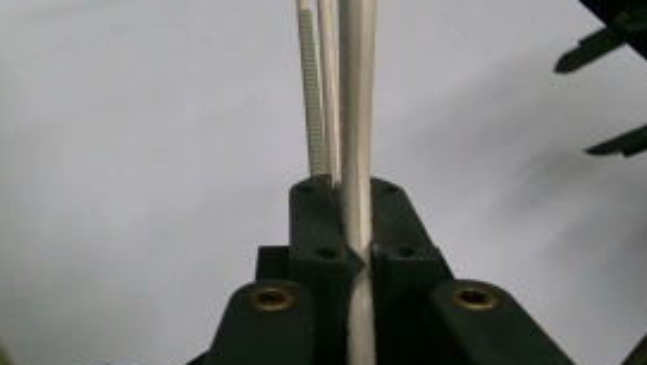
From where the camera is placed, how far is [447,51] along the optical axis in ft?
1.524

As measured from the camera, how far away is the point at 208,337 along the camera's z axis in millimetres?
267

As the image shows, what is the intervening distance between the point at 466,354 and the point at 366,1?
0.180 feet

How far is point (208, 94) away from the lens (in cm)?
35.7

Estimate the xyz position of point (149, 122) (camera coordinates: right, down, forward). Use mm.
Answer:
(-111, -37, 329)

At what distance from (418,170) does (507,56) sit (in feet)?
0.603

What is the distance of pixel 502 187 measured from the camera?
396 millimetres

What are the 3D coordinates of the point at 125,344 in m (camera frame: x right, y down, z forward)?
(-0.100, 0.082, 0.252)

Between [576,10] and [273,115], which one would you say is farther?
[576,10]

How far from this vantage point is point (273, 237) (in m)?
0.312

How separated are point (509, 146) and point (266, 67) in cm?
20.2

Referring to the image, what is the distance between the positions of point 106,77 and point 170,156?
72 mm

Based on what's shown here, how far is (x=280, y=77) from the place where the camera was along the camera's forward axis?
386 mm

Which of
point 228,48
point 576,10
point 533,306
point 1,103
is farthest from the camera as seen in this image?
point 576,10

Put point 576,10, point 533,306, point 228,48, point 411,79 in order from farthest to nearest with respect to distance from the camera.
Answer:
point 576,10
point 411,79
point 228,48
point 533,306

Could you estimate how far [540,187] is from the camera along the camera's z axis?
0.409 metres

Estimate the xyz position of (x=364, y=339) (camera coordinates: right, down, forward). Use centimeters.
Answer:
(0.7, 2.6, 8.4)

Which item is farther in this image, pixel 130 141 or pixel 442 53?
pixel 442 53

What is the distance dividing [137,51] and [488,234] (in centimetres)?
27.5

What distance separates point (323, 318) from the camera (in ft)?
0.274

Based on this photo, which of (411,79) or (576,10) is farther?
(576,10)

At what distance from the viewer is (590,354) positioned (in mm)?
338

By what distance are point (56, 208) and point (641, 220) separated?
43.1 centimetres
